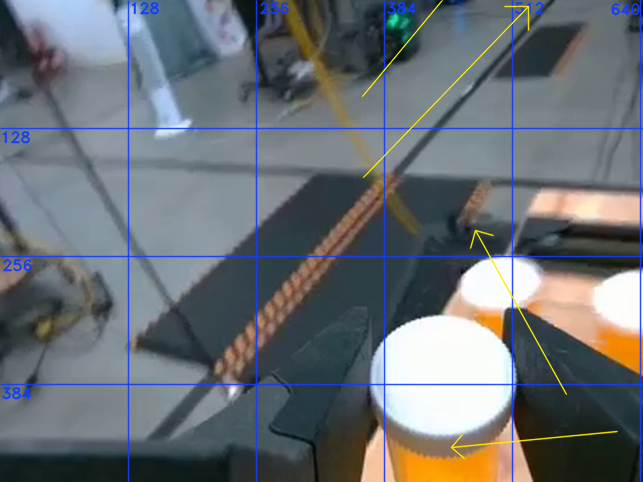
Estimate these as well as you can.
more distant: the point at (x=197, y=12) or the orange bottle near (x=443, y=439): point at (x=197, y=12)
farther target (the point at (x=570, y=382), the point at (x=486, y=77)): point at (x=486, y=77)
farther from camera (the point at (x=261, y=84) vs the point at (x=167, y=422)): point at (x=261, y=84)
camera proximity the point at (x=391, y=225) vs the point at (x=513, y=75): point at (x=391, y=225)
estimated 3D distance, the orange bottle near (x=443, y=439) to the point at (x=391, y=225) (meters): 2.36
